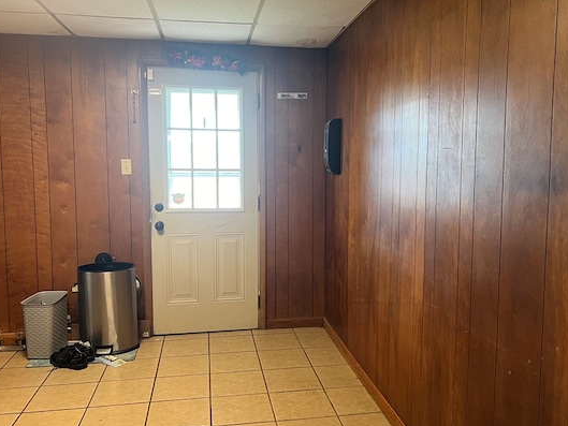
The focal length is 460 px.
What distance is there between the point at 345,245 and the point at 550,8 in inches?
86.6

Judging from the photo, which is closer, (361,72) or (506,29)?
(506,29)

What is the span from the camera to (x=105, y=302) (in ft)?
10.9

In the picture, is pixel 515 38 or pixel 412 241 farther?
pixel 412 241

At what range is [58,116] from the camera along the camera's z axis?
350cm

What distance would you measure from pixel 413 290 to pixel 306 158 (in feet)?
6.23

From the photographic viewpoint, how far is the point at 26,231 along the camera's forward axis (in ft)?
11.6

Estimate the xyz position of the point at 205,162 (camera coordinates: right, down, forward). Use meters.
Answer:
(-0.63, -0.41, 3.72)

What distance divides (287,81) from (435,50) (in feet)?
6.40

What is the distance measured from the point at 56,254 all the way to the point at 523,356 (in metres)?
3.31

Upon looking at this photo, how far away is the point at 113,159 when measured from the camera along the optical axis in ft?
11.7

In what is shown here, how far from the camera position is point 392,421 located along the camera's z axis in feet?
7.92

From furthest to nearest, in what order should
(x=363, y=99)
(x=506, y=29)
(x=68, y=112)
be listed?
(x=68, y=112)
(x=363, y=99)
(x=506, y=29)

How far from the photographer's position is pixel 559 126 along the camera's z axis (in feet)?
4.01

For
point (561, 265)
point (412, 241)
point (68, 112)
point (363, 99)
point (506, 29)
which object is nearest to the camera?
point (561, 265)

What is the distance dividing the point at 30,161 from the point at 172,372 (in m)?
1.90

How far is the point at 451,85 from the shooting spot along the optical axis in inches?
71.0

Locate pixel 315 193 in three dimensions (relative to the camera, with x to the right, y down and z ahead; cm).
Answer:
(26, -16, 387)

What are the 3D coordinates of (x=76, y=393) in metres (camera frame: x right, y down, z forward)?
(-1.25, 1.09, 2.80)

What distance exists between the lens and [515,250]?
141cm

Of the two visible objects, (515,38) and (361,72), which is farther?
(361,72)

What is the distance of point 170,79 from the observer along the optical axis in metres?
3.60

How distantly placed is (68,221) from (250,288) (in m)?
1.52
